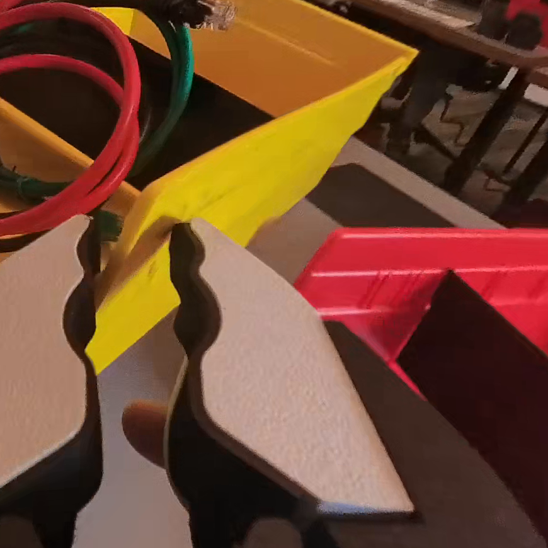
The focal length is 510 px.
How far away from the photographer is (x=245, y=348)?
3.49 inches

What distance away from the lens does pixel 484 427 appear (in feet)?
1.050

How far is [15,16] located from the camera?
0.665ft

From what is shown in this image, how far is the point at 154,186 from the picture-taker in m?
0.120

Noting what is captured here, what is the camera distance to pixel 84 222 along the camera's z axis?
0.371 feet

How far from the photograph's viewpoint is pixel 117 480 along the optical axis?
23.0 cm

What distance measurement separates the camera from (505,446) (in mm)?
312

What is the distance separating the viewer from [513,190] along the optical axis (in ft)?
6.630
